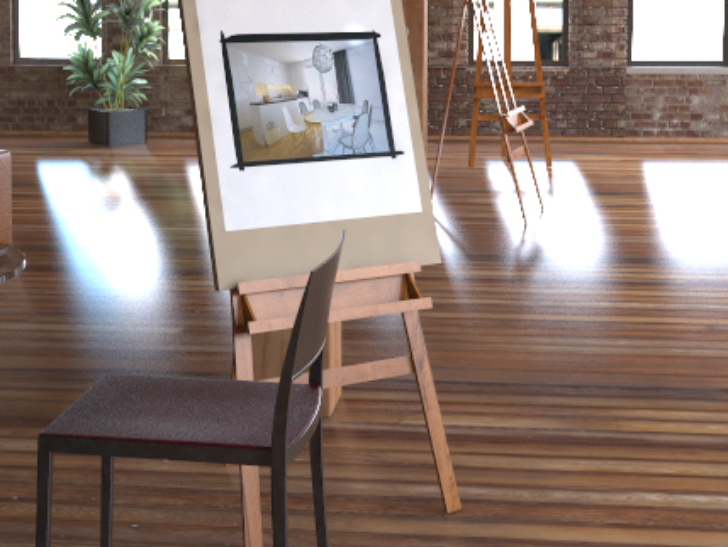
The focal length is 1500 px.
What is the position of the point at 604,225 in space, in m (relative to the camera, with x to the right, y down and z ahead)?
(1.43, -0.29, 9.00)

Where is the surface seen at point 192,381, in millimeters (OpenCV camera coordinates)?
(-299, 185, 2666)

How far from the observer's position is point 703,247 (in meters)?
8.25

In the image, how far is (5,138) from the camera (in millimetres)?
14131

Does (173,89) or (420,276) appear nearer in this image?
(420,276)

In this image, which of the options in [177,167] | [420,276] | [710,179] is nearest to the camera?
[420,276]

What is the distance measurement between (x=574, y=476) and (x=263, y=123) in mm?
1401

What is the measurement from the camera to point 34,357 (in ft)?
19.1

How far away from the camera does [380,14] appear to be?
4.16 meters

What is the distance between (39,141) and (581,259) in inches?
288

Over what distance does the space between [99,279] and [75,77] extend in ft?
24.3

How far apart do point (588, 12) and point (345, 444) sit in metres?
9.64

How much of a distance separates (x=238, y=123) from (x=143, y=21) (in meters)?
9.92

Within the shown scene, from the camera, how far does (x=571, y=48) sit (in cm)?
1383

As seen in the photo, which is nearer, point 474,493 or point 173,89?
point 474,493

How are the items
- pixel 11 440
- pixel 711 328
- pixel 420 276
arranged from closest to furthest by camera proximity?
pixel 11 440
pixel 711 328
pixel 420 276

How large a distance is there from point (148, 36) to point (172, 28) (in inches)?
31.0

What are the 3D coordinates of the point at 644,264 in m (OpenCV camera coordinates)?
(1.43, -0.05, 7.75)

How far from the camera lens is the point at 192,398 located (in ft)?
8.45

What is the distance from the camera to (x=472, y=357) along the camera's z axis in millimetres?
5821

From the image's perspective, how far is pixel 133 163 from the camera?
39.6 ft

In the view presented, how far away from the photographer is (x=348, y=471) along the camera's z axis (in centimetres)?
448

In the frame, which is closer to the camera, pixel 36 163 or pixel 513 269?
pixel 513 269
